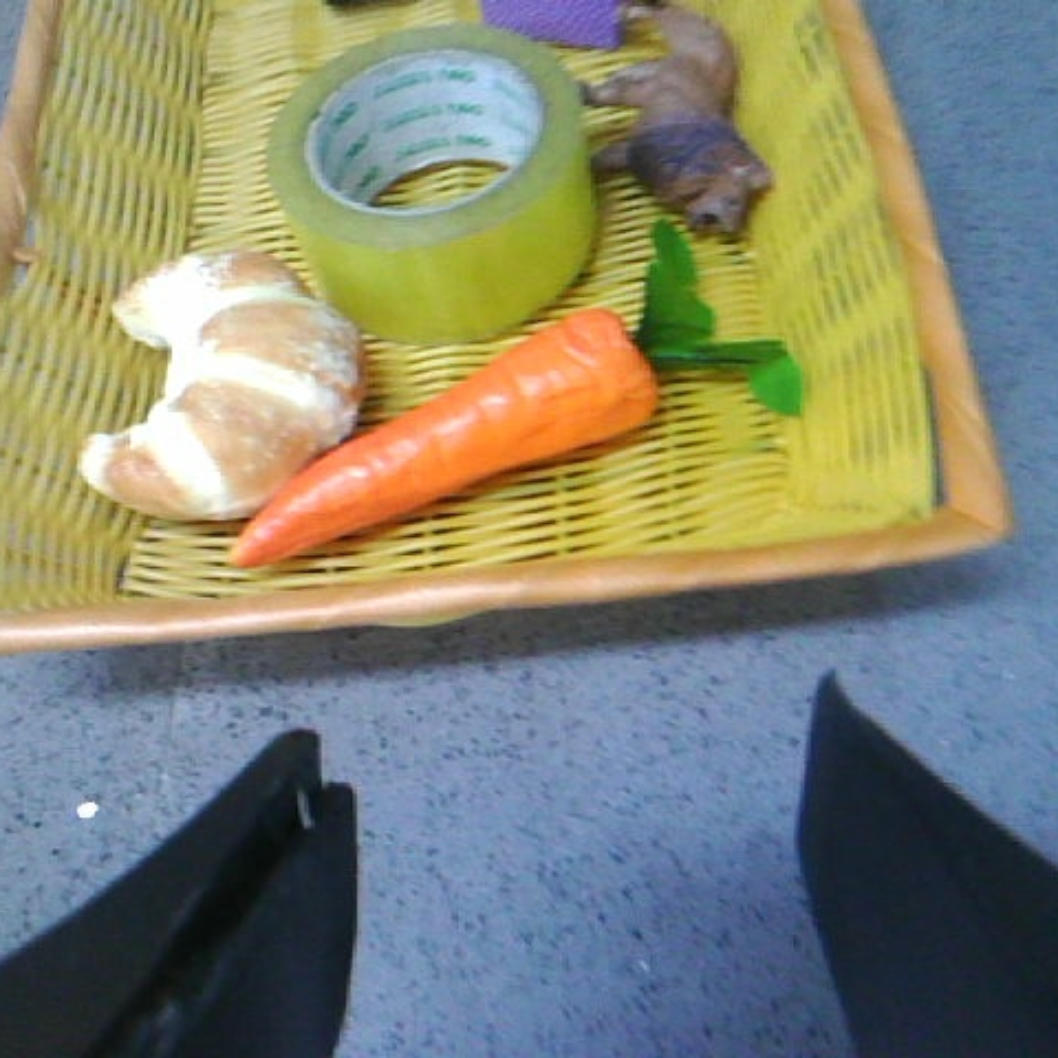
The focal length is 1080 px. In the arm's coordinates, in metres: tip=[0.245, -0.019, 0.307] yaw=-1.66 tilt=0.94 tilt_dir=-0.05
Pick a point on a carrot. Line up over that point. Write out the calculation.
Carrot: pixel (571, 384)
Spot straight below the gripper: (620, 1051)
Error right in the image: about -0.005 m
Error up in the image: about 0.177 m
Image right, in the arm's axes = (cos(yaw), sin(yaw)) = (cos(-1.66), sin(-1.66)) = (-0.089, -0.996)
Image up, in the arm's axes = (-sin(yaw), cos(yaw)) = (0.996, -0.089)
Move = error right * image right + error up * image up = -0.005 * (-0.089, -0.996) + 0.177 * (0.996, -0.089) = (0.177, -0.011) m
Goal = tip + move = (0.245, -0.019) + (0.177, -0.011) = (0.422, -0.030) m
Distance to move = sqrt(0.177^2 + (-0.011)^2) = 0.177 m
Lined up to begin with (within 0.02 m)? 0.177 >= 0.02, so no
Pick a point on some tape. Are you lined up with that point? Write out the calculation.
Tape: pixel (415, 100)
Spot straight below the gripper: (620, 1051)
Error right in the image: about -0.061 m
Error up in the image: about 0.315 m
Image right, in the arm's axes = (cos(yaw), sin(yaw)) = (cos(-1.66), sin(-1.66)) = (-0.089, -0.996)
Image up, in the arm's axes = (-sin(yaw), cos(yaw)) = (0.996, -0.089)
Move = error right * image right + error up * image up = -0.061 * (-0.089, -0.996) + 0.315 * (0.996, -0.089) = (0.319, 0.033) m
Goal = tip + move = (0.245, -0.019) + (0.319, 0.033) = (0.564, 0.014) m
Distance to move = sqrt(0.319^2 + 0.033^2) = 0.321 m
Lined up (within 0.02 m)? 0.321 >= 0.02, so no
